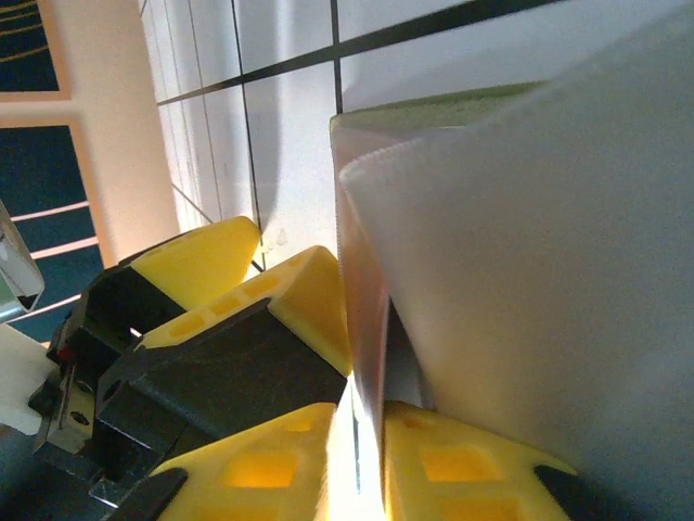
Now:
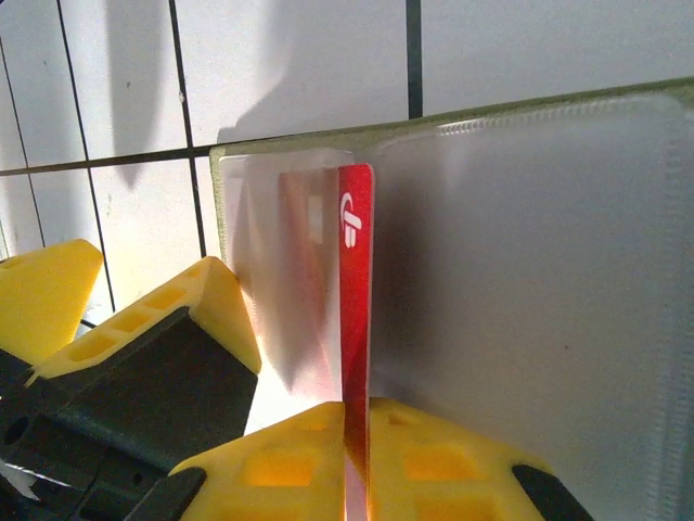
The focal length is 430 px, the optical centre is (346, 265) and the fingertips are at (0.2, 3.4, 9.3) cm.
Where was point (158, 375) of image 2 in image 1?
[230, 362]
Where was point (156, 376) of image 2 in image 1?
[226, 363]
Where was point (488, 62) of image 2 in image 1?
out of view
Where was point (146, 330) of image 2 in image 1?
[229, 316]
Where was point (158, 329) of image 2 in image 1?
[237, 317]
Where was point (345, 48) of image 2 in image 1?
out of view
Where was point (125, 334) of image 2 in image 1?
[213, 317]
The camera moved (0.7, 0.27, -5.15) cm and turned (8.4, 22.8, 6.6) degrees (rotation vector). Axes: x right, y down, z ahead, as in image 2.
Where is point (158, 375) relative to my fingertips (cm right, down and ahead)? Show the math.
Match in image 1: (230, 362)
Lens distortion: small
Corrected for the turn = (230, 362) rotated by (-8.4, -22.8, -6.6) degrees = (19, 491)
Parallax in x = 19 - 158 = -139 px
Pixels from centre = 19 - 346 = -327 px
Depth = (focal length * move right - pixels from centre * move ahead) / parallax = (430 * 0.7 - (-327) * (-5.15)) / (-139) = (301 - 1684.05) / (-139) = -1383.05 / (-139) = 9.9 cm
Right of the camera = (x - centre x) * depth / focal length = (158 - 346) * 9.9 / 430 = -4.3 cm
Down from the camera = (y - centre y) * depth / focal length = (375 - 265) * 9.9 / 430 = 2.5 cm
From the fingertips = (right, down, depth) - fingertips = (-4.3, 2.5, 9.9) - (0.2, 3.4, 9.3) = (-4.5, -0.9, 0.6) cm
Between the fingers? maybe
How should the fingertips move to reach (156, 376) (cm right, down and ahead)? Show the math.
Match in image 1: (226, 363)
Lens distortion: small
Corrected for the turn = (226, 363) rotated by (-8.4, -22.8, -6.6) degrees = (13, 494)
Parallax in x = 13 - 156 = -143 px
Pixels from centre = 13 - 346 = -333 px
Depth = (focal length * move right - pixels from centre * move ahead) / parallax = (430 * 0.7 - (-333) * (-5.15)) / (-143) = (301 - 1714.95) / (-143) = -1413.95 / (-143) = 9.9 cm
Right of the camera = (x - centre x) * depth / focal length = (156 - 346) * 9.9 / 430 = -4.4 cm
Down from the camera = (y - centre y) * depth / focal length = (376 - 265) * 9.9 / 430 = 2.6 cm
From the fingertips = (right, down, depth) - fingertips = (-4.4, 2.6, 9.9) - (0.2, 3.4, 9.3) = (-4.6, -0.8, 0.6) cm
Between the fingers? maybe
